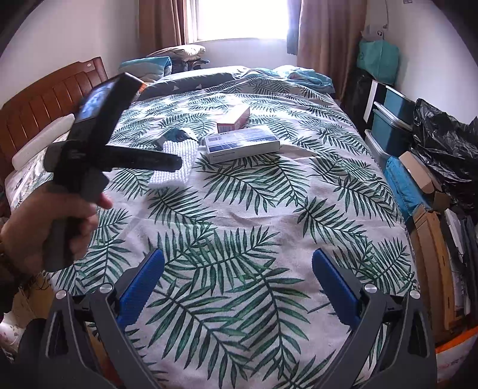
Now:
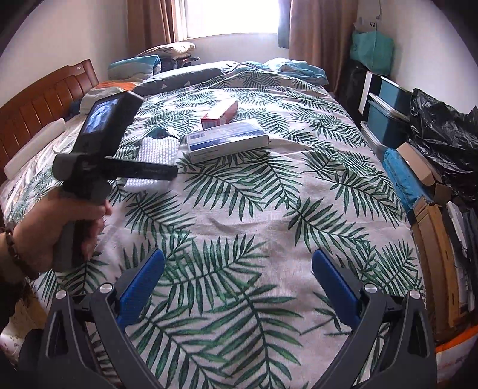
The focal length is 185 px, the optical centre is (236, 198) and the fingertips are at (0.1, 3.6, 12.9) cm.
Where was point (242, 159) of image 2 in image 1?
[256, 161]
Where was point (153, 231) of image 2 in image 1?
[176, 222]
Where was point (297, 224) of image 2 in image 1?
[305, 219]
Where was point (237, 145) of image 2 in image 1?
[251, 149]
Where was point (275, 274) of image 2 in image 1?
[287, 259]
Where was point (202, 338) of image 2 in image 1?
[223, 315]
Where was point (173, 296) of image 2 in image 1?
[196, 279]
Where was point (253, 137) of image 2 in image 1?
[266, 142]
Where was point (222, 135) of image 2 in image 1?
[238, 139]
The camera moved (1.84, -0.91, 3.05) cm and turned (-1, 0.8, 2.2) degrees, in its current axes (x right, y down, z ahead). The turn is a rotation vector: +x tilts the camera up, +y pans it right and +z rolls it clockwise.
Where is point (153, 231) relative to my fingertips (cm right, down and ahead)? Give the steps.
Same point in image 1: (176, 222)
Lens distortion: too large to triangulate
Estimated depth ≈ 20.0 cm
Right of the camera ≈ -9.8 cm
Down from the camera ≈ 3.9 cm
Offset = (right, down, depth) - fingertips = (-9.8, 3.9, 20.0) - (0.1, 3.6, 12.9) = (-9.9, 0.3, 7.1) cm
Would closing now pinch that exact spot? no
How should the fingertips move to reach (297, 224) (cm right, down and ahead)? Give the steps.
Same point in image 1: (305, 219)
Lens distortion: small
Corrected for the turn = (305, 219) rotated by (1, -0.8, -2.2) degrees = (303, 213)
Parallax in y = 213 - 224 = -11 px
Pixels from centre = 213 - 198 = 15 px
Depth = (focal length × move down - pixels from centre × move ahead) / parallax = (185 × (-0.91) - 15 × 3.05) / (-11) = (-168.35 - 45.75) / (-11) = -214.1 / (-11) = 19.5 cm
Right of the camera ≈ 6.8 cm
Down from the camera ≈ 2.8 cm
Offset = (right, down, depth) - fingertips = (6.8, 2.8, 19.5) - (0.1, 3.6, 12.9) = (6.7, -0.8, 6.6) cm
Would closing now pinch that exact spot? no
